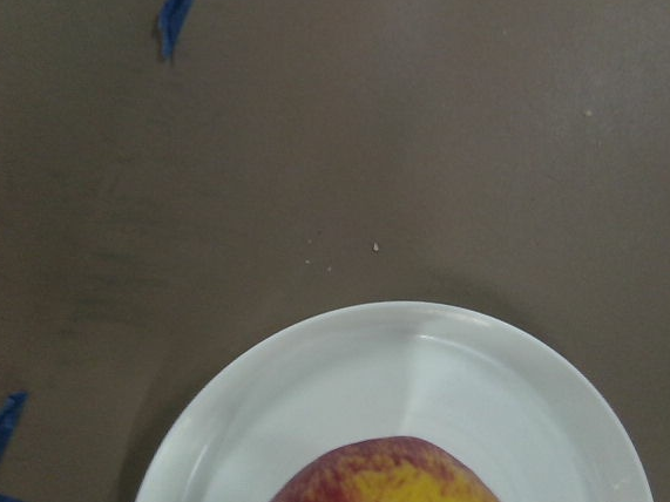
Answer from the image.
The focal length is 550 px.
The spot at pixel (593, 40): less than 500mm from camera? Yes or no? Answer: Yes.
Find the distance between the spot at pixel (366, 429) and the camera. Answer: 199mm.
How far away from the viewer does the spot at pixel (143, 312) sit? Answer: 199mm.
Depth reading at the spot at pixel (310, 441)? Answer: 197mm.
How far is the spot at pixel (435, 207) located from the spot at pixel (197, 306)? Answer: 98mm.
Say the depth of the spot at pixel (197, 306). Answer: 201mm.
i need the depth for the spot at pixel (435, 207) Answer: 213mm.
